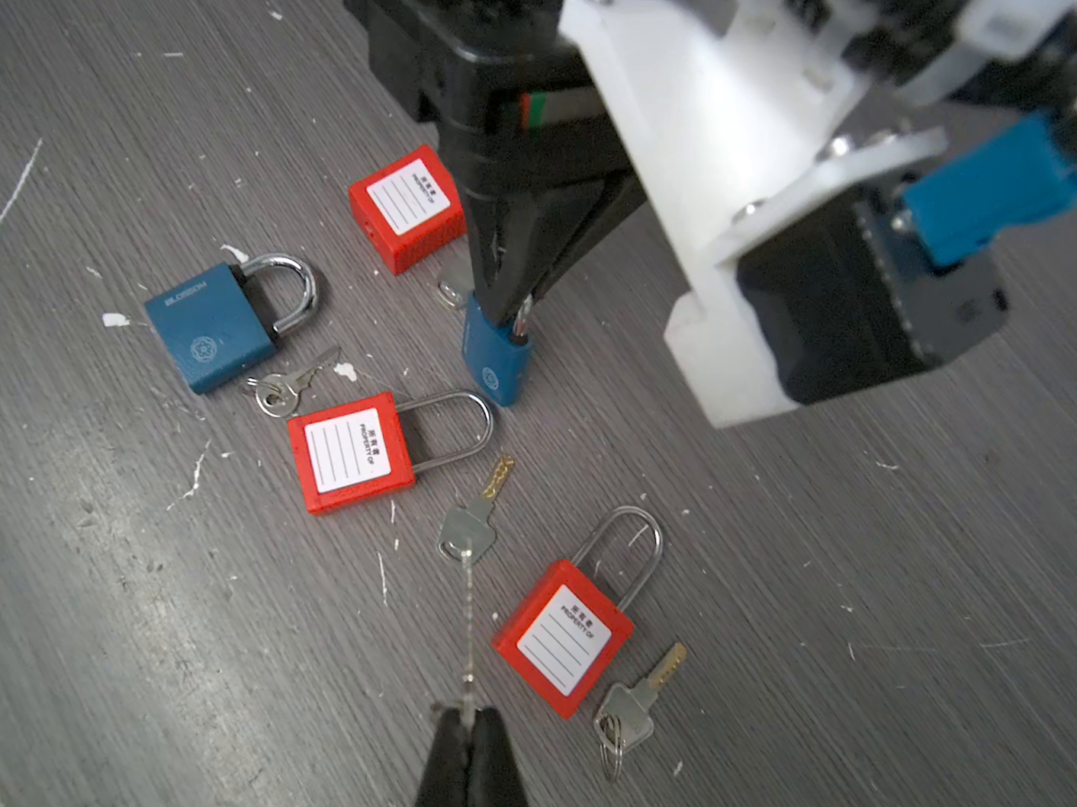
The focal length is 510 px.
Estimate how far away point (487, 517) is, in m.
0.230
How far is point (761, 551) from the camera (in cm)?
24.4
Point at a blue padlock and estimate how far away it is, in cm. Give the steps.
Location: (205, 320)
Edges: (214, 267), (267, 357)
Apparent span = √((267 − 214)² + (357 − 267)²) = 104 px
Real span ≈ 4.5 cm
Distance = focal length × real span ÷ apparent span = 510 × 4.5 ÷ 104 = 22.1 cm
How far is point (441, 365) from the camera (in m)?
0.246
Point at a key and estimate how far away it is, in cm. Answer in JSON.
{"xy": [464, 533], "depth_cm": 22.7}
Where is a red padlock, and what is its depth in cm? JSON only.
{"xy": [566, 632], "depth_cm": 20.6}
